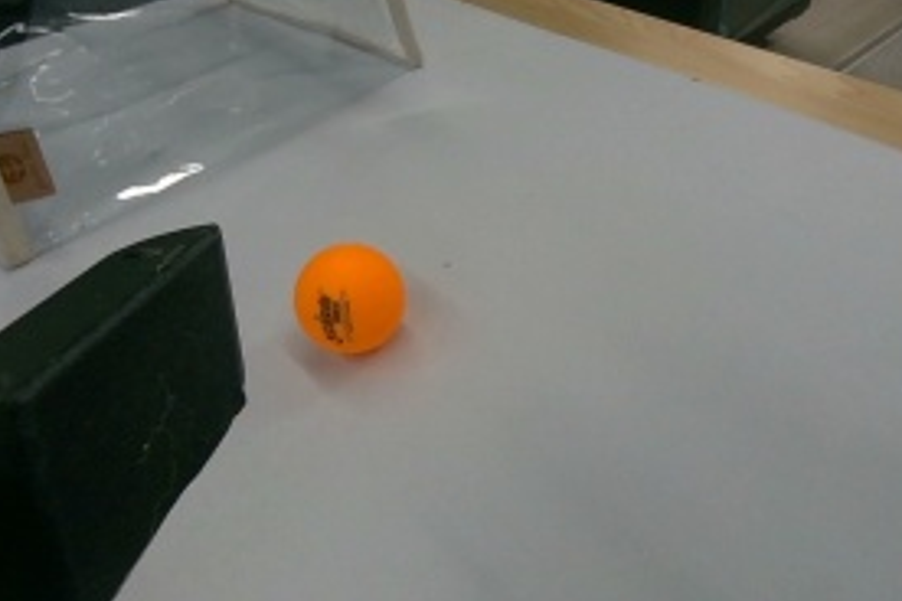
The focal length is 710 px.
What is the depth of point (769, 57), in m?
0.479
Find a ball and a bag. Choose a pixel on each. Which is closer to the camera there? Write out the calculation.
Ball: at (348, 302), depth ≈ 24.3 cm
Bag: at (21, 164), depth ≈ 30.4 cm
Comparison: 24.3 < 30.4
Answer: ball
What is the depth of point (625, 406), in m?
0.244
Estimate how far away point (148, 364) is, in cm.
7.2
